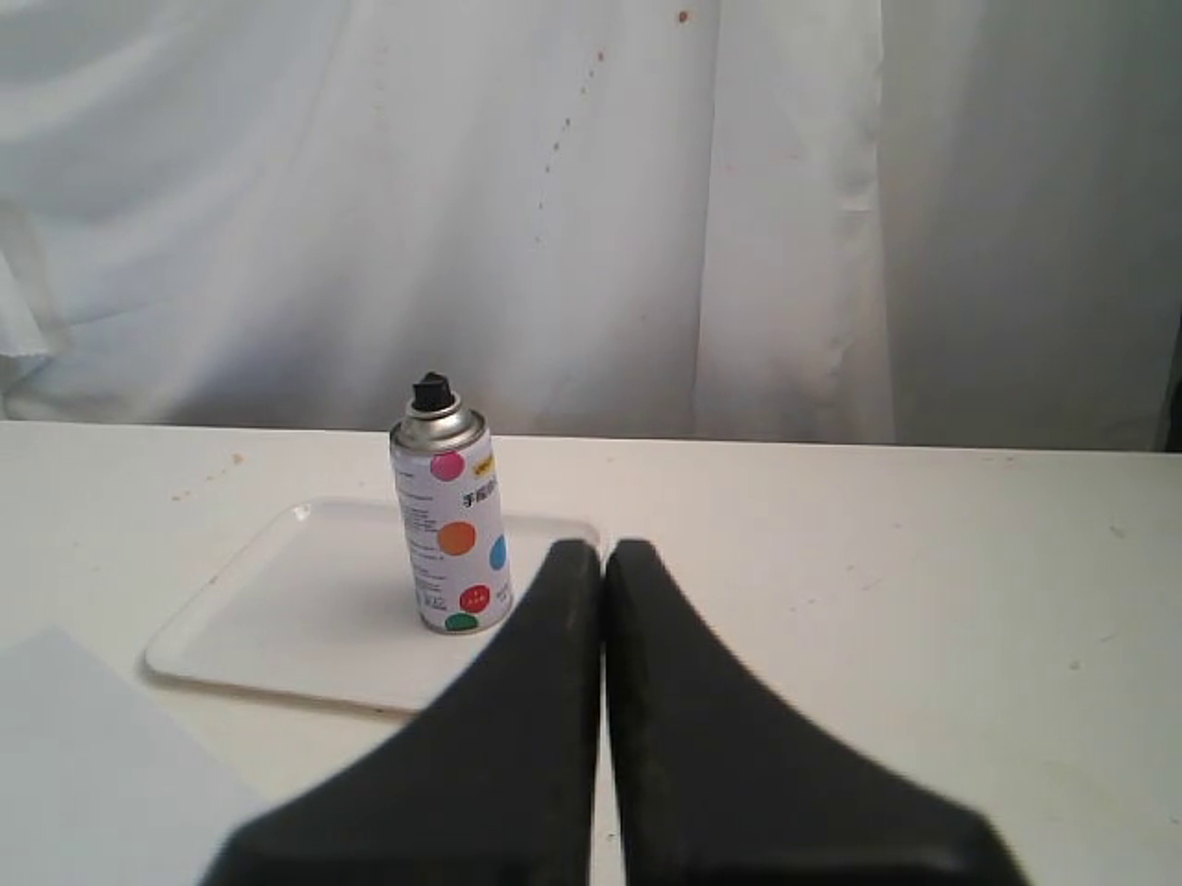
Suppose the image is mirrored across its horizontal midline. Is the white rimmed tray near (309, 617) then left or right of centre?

left

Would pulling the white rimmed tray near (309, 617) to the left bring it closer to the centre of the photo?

no

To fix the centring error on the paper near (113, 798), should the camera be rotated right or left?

left

